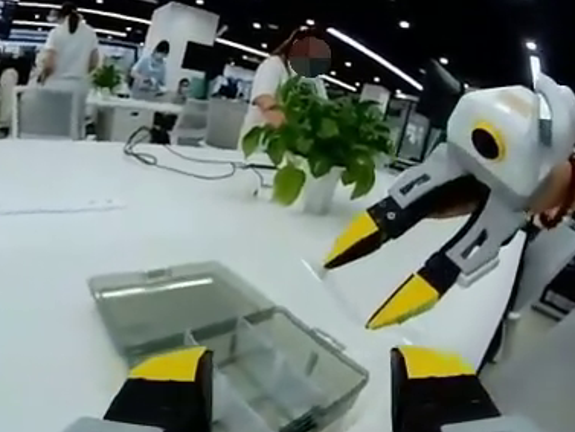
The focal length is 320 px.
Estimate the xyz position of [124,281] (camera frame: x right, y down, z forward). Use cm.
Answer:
(-16.8, 6.8, 29.7)

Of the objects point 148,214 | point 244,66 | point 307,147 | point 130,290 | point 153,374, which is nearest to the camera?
point 153,374

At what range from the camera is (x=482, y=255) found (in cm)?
17.9

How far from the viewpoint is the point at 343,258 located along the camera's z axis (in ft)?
0.73

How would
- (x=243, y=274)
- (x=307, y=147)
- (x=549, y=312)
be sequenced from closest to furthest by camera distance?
(x=243, y=274) < (x=307, y=147) < (x=549, y=312)

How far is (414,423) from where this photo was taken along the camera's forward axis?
2.51 inches

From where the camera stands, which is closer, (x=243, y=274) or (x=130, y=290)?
(x=130, y=290)

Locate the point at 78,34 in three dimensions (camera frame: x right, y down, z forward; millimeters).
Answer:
(-1432, -1211, 1576)

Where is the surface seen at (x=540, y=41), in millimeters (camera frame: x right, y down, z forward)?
(3385, -2329, 2825)

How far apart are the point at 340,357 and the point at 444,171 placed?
173 mm

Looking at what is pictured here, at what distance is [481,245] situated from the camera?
0.607 ft

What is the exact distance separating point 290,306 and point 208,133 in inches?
87.21

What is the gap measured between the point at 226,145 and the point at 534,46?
4.31m

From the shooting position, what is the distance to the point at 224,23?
514.1 cm

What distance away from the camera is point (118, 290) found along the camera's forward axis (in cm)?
28.1

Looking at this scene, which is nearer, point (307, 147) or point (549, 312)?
point (307, 147)

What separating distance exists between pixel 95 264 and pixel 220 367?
0.698 ft

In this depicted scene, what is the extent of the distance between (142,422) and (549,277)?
137.3 cm

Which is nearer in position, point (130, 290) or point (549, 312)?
point (130, 290)

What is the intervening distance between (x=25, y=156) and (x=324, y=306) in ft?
2.71

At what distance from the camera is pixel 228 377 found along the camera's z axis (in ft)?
0.83

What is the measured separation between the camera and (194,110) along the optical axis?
2.74 metres

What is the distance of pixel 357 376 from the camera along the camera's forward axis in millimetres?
234
